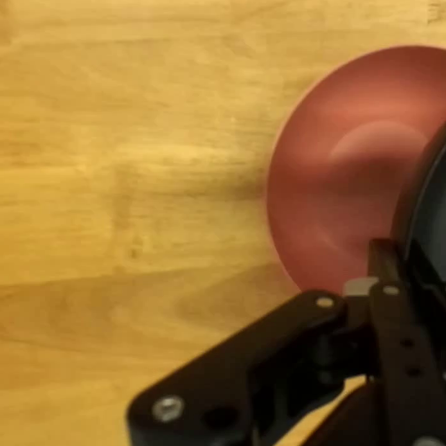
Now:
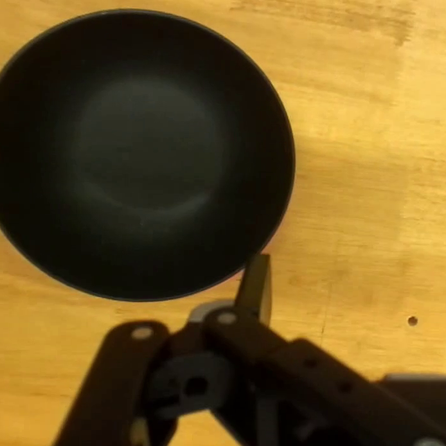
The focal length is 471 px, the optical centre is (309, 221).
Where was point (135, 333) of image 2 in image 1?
on the gripper
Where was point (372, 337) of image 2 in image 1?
out of view
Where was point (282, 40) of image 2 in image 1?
out of view
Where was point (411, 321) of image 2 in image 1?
out of view
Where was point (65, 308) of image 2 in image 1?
hidden
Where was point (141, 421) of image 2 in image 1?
on the gripper
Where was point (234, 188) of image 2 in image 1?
out of view
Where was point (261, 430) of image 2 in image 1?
on the gripper
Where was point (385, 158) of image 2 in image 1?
out of view
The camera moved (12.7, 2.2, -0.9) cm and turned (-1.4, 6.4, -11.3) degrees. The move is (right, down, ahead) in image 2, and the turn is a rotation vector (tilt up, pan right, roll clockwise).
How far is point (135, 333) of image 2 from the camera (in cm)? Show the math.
In image 1: it moves with the camera, so can't triangulate
Estimated depth: about 10.5 cm
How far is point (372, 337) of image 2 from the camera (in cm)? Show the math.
In image 1: out of view, so can't triangulate
Estimated depth: about 41.5 cm
